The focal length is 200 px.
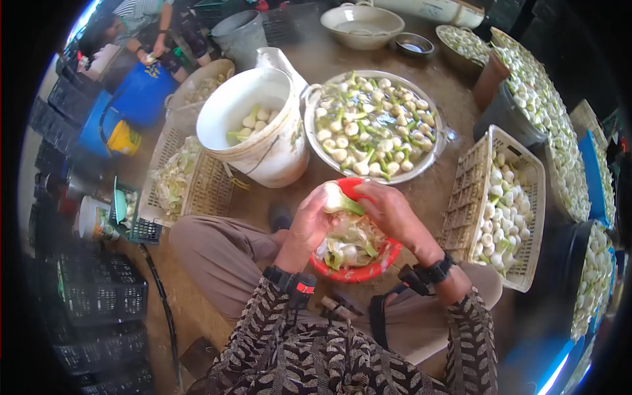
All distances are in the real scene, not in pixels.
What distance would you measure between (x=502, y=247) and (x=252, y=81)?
1.012 metres

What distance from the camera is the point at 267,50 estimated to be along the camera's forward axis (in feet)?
1.967

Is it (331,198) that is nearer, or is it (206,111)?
(331,198)

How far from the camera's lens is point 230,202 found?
0.848m

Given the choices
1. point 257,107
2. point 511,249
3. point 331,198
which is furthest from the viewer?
point 257,107

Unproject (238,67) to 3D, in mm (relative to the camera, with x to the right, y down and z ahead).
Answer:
(-488, -762, 848)

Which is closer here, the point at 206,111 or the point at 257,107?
the point at 206,111

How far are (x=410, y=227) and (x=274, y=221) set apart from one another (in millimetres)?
583

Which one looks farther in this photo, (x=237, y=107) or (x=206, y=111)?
(x=237, y=107)

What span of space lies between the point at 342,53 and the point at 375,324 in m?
1.244

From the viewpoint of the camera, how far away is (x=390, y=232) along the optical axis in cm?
30.0

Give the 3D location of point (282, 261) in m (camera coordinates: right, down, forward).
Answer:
(-0.079, 0.103, 0.352)

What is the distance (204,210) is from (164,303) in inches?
27.63

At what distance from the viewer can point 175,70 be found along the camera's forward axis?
89.2cm

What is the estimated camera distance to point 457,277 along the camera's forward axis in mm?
275

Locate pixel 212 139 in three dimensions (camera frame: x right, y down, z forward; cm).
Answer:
(-37.9, -21.5, 56.6)

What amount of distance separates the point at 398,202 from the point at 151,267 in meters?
1.286

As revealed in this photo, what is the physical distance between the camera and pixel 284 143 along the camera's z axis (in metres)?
0.553

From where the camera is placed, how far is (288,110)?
1.590ft

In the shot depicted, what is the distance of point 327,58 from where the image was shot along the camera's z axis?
37.02 inches

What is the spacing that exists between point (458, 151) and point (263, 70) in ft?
2.935

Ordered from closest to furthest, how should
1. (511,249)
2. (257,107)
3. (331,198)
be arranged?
(331,198) < (511,249) < (257,107)

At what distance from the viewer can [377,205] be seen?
1.022ft
